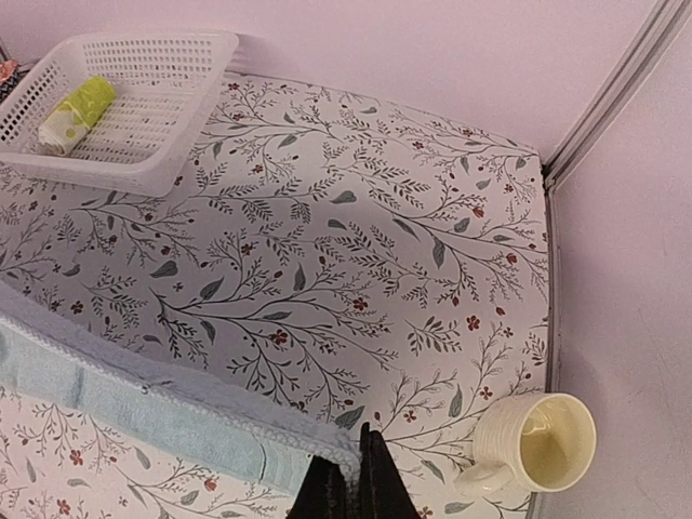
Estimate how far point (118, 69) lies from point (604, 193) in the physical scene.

75.1 centimeters.

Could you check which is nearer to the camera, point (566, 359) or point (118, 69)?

Point (566, 359).

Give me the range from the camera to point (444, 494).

30.3 centimeters.

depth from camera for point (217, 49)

44.4 centimeters.

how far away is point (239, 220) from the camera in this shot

41.3 centimeters.

